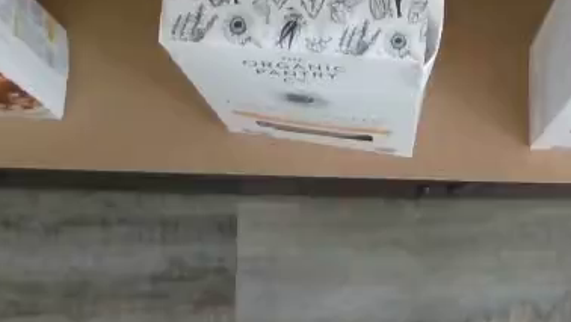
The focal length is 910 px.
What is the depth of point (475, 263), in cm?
64.5
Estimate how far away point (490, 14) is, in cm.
58.4
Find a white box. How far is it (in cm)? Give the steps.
Pixel: (302, 24)
Edges: (163, 13), (438, 45)
Size in pixels = √((438 − 163)² + (45 − 13)²) = 277 px
Real size ≈ 12.2 cm
Distance = focal length × real size ÷ size in pixels = 910 × 12.2 ÷ 277 = 40.1 cm
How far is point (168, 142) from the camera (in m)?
0.58
